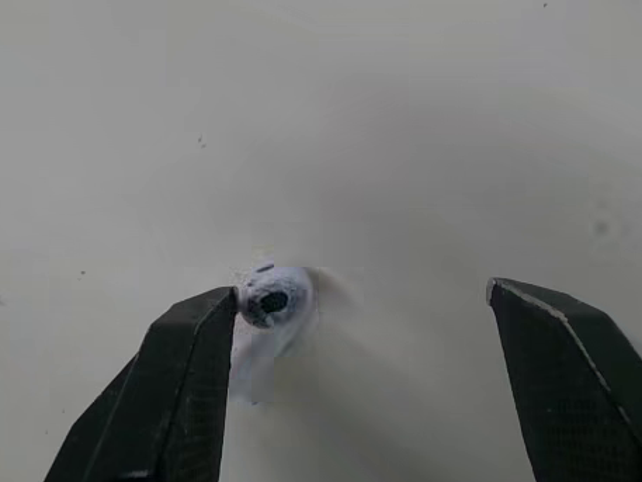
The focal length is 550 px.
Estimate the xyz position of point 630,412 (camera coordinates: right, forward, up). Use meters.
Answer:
(0.035, 0.062, -0.020)

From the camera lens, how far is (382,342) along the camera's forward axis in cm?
11.4

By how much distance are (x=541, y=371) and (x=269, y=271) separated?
0.057 meters

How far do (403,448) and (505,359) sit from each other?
0.027 m

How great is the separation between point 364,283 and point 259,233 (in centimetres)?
2.5

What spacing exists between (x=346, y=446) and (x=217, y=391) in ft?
0.117

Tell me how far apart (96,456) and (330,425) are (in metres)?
0.059

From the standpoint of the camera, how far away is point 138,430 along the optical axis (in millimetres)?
62

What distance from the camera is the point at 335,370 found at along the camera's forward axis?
0.373ft

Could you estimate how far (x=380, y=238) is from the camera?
117 mm

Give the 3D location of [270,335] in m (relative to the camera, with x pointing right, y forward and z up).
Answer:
(-0.011, 0.116, -0.020)

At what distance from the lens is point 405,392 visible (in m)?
0.111

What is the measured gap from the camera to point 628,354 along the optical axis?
0.070 metres

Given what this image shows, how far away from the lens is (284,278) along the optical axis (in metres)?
0.114

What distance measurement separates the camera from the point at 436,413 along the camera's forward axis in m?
0.108

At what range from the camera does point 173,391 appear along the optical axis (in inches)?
2.63

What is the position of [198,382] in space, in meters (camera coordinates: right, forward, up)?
(-0.017, 0.074, -0.019)
